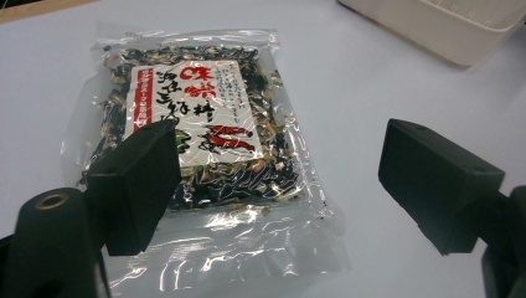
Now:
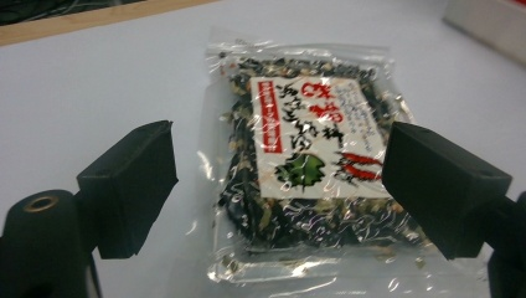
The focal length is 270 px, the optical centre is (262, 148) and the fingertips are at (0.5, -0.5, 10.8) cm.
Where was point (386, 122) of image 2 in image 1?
[259, 95]
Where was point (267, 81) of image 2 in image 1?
[147, 69]
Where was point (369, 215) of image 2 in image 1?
[226, 177]
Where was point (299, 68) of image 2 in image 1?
[182, 55]
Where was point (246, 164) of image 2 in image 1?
[111, 145]
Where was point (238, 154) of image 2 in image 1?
[106, 137]
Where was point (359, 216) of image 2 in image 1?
[215, 178]
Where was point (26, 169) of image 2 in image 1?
out of view
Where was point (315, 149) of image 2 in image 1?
[183, 125]
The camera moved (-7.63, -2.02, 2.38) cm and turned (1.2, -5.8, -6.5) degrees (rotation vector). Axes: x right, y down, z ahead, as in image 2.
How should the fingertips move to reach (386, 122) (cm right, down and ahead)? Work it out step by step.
Match in image 1: (259, 95)
Lens distortion: small
Corrected for the turn = (259, 95) rotated by (-1.2, 5.8, 6.5) degrees = (292, 102)
Parallax in x = 292 − 386 = -94 px
Pixels from centre = 292 − 262 = 30 px
Depth = (focal length × move right − pixels from centre × move ahead) ÷ parallax = (270 × (-7.63) − 30 × 2.38) ÷ (-94) = (-2060.1 − 71.4) ÷ (-94) = -2131.5 ÷ (-94) = 22.7 cm
Right of the camera = (x − centre x) × depth ÷ focal length = (386 − 262) × 22.7 ÷ 270 = 10.4 cm
Down from the camera = (y − centre y) × depth ÷ focal length = (122 − 148) × 22.7 ÷ 270 = -2.2 cm
Offset = (right, down, depth) − fingertips = (10.4, -2.2, 22.7) − (0.5, -0.5, 10.8) = (9.9, -1.7, 11.9) cm
Between the fingers? no
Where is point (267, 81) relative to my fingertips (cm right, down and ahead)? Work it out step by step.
Match in image 1: (147, 69)
Lens distortion: small
Corrected for the turn = (147, 69) rotated by (-1.2, 5.8, 6.5) degrees = (187, 67)
Parallax in x = 187 − 267 = -80 px
Pixels from centre = 187 − 262 = -75 px
Depth = (focal length × move right − pixels from centre × move ahead) ÷ parallax = (270 × (-7.63) − (-75) × 2.38) ÷ (-80) = (-2060.1 − (-178.5)) ÷ (-80) = -1881.6 ÷ (-80) = 23.5 cm
Right of the camera = (x − centre x) × depth ÷ focal length = (267 − 262) × 23.5 ÷ 270 = 0.4 cm
Down from the camera = (y − centre y) × depth ÷ focal length = (81 − 148) × 23.5 ÷ 270 = -5.8 cm
Offset = (right, down, depth) − fingertips = (0.4, -5.8, 23.5) − (0.5, -0.5, 10.8) = (-0.1, -5.3, 12.7) cm
Between the fingers? no
